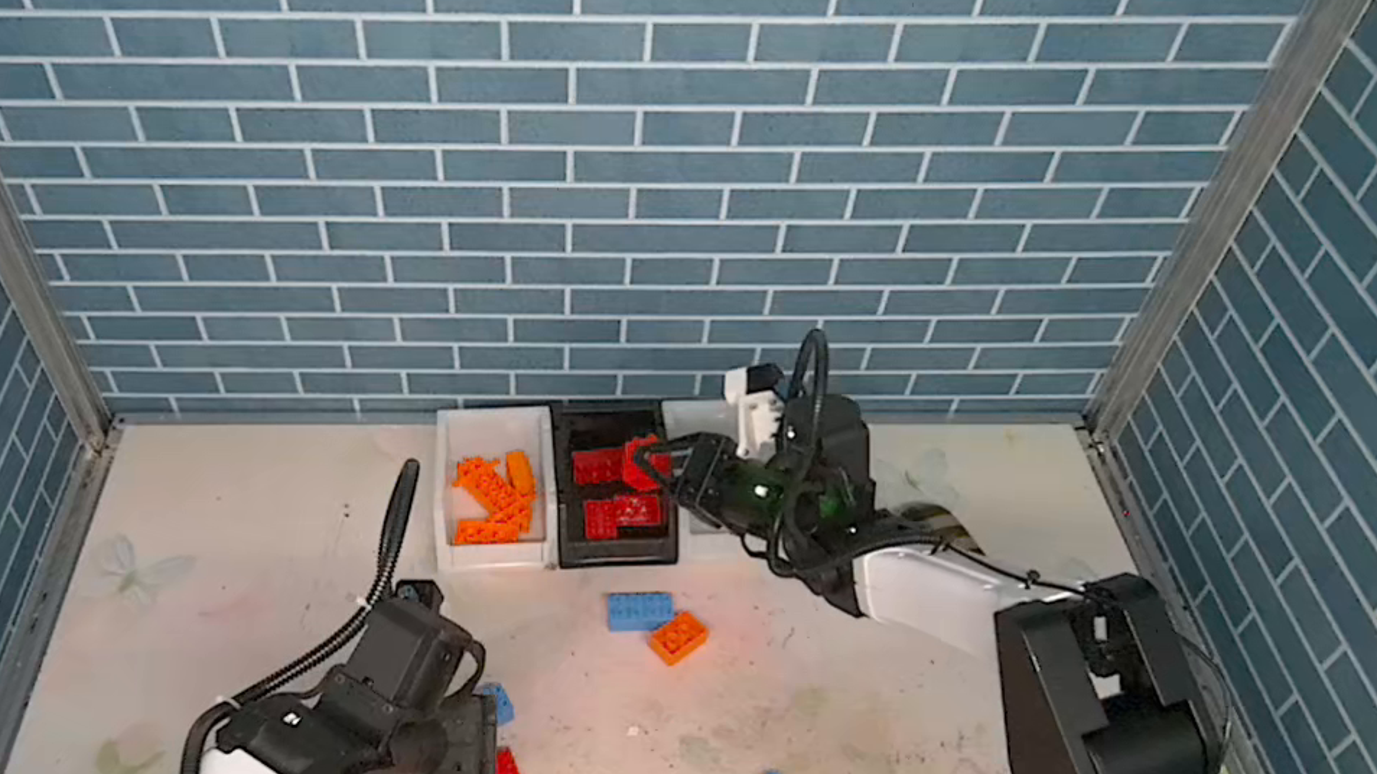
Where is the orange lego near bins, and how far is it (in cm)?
(680, 637), 103.3 cm
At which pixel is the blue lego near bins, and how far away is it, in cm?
(645, 610), 104.7 cm
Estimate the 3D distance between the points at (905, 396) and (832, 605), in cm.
52.5
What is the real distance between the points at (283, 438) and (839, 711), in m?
0.678
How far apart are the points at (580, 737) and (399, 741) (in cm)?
33.8
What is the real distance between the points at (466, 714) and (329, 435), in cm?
56.8
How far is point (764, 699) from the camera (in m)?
1.008
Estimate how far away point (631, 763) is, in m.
0.974
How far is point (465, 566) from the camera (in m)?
1.060
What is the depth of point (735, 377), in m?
0.945
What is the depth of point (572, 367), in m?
1.215
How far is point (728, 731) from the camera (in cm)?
98.6
